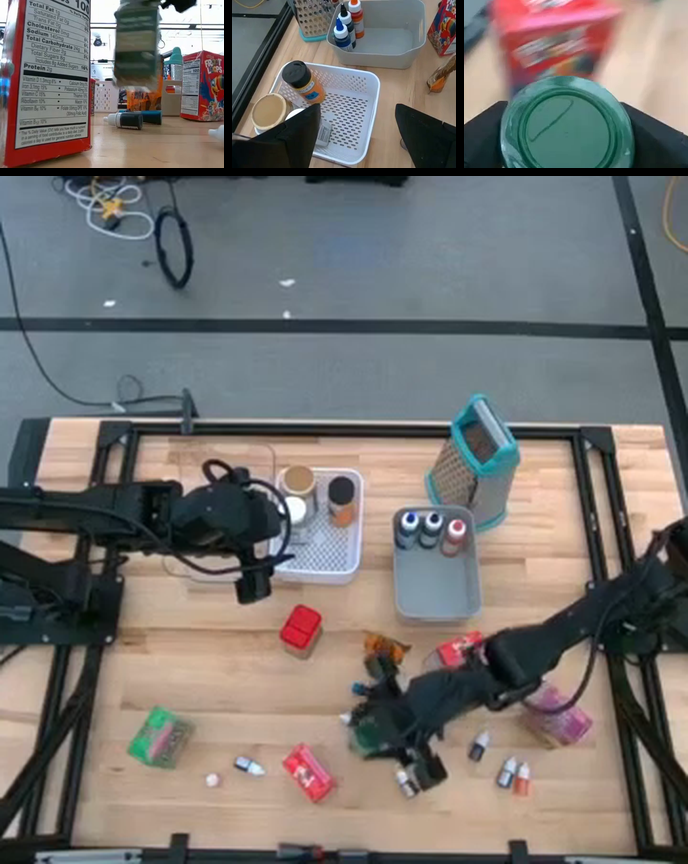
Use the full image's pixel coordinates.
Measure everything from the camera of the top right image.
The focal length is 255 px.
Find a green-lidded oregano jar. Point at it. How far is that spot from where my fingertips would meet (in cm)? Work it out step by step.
Where the fingertips would meet: at (565, 111), depth ≈ 10.9 cm
Green-lidded oregano jar: at (566, 130), depth ≈ 8.3 cm
Ahead = object depth - fingertip depth = 8.3 - 10.9 = -2.6 cm
Right of the fingertips ≈ -0.2 cm
Down from the fingertips ≈ 0.2 cm
Total distance = √(ahead² + right² + down²) = √((-2.6)² + (-0.2)² + 0.2²) = 2.6 cm
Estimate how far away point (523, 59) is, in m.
0.166
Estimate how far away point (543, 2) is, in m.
0.160
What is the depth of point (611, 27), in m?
0.163
